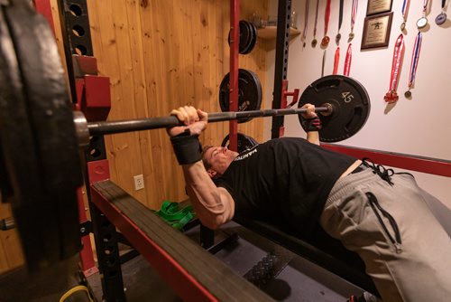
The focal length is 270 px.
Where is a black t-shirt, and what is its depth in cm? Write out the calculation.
Position in the image: (283, 183)
Edges: (216, 184), (354, 161)
Size in the image = sqrt((354 - 216)^2 + (184 - 161)^2) = 140 px
True size: about 61.9 cm
Depth = focal length * true size / size in the image = 270 * 61.9 / 140 = 119.4 cm
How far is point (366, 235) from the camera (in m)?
0.945
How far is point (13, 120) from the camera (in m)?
0.455
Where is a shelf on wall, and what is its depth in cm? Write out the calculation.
Position in the image: (273, 33)
Edges: (257, 33), (299, 32)
Size in the image = sqrt((299 - 257)^2 + (33 - 32)^2) = 42 px
True size: about 40.9 cm
Depth = focal length * true size / size in the image = 270 * 40.9 / 42 = 262.9 cm
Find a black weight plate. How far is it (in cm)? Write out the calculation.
Position in the image: (341, 104)
Edges: (320, 79), (356, 132)
Size in the image = sqrt((356 - 320)^2 + (132 - 79)^2) = 64 px
True size: about 40.7 cm
Depth = focal length * true size / size in the image = 270 * 40.7 / 64 = 171.7 cm
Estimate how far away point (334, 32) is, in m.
2.358
